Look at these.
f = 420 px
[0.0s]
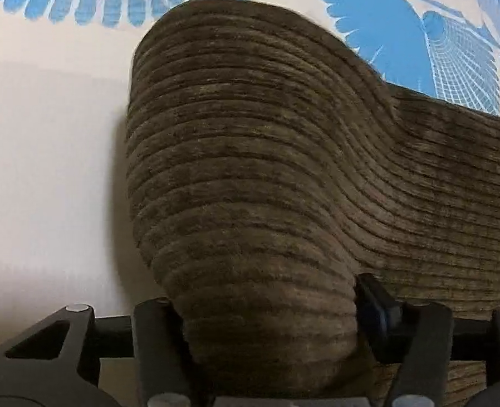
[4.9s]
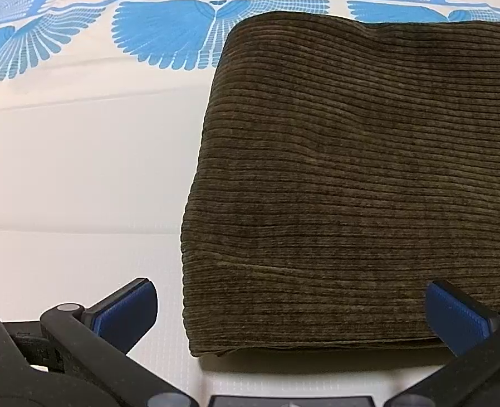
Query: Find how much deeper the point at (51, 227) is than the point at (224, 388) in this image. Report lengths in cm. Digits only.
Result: 7.2
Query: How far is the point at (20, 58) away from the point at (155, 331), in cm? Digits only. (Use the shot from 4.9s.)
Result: 39.6
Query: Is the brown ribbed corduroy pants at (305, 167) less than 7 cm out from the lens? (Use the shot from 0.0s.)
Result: No.
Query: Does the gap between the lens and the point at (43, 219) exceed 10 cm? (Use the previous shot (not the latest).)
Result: Yes.
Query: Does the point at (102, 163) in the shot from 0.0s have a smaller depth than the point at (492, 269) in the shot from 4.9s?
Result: Yes.
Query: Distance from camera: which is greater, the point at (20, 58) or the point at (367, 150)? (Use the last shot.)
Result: point at (20, 58)
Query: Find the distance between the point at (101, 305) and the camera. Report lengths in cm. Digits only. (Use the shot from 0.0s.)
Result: 16.6
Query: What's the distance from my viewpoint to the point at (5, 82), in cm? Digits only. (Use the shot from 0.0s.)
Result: 16.7
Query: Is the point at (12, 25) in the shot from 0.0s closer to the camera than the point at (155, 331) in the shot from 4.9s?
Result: Yes.
